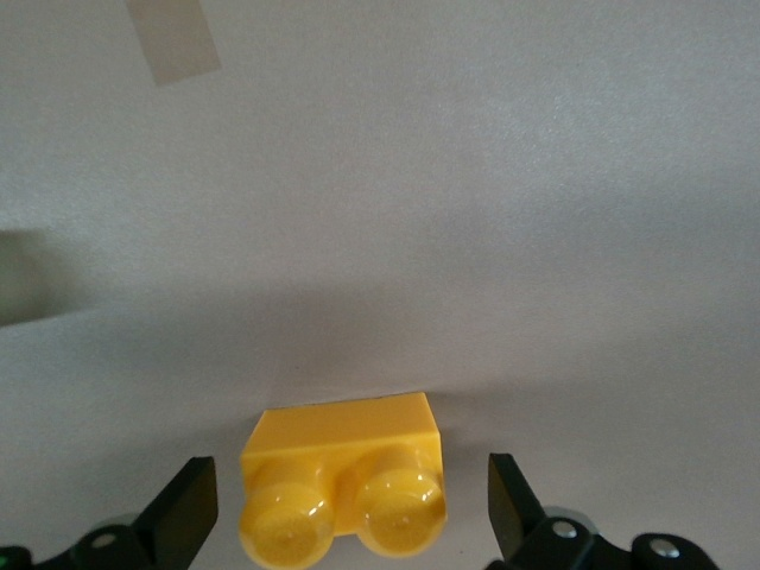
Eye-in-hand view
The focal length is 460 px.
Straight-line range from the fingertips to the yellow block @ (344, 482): 2.2 centimetres.
